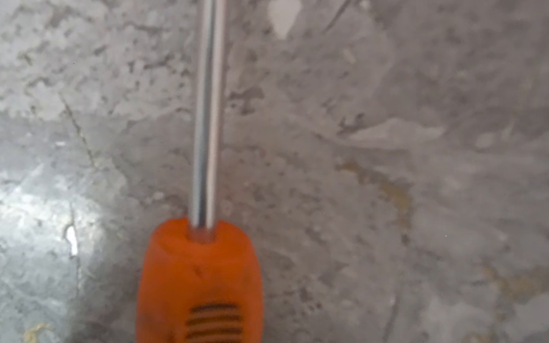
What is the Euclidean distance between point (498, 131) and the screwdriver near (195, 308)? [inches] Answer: Looks like 2.2 inches.
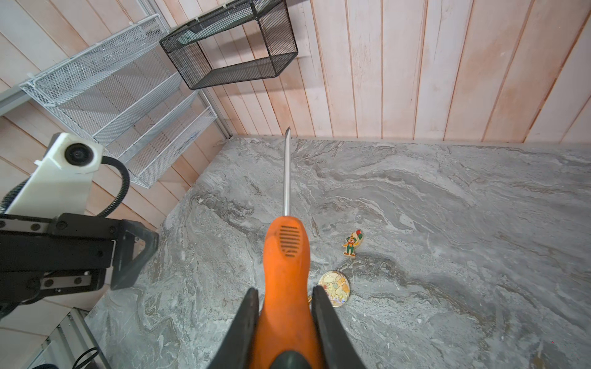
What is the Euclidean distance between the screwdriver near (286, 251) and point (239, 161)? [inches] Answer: Looks like 27.0 inches.
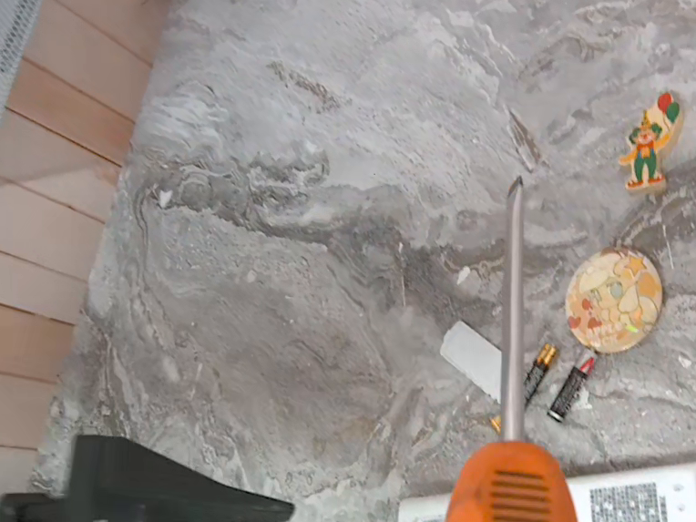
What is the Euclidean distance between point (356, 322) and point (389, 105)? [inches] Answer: Looks like 6.6 inches.
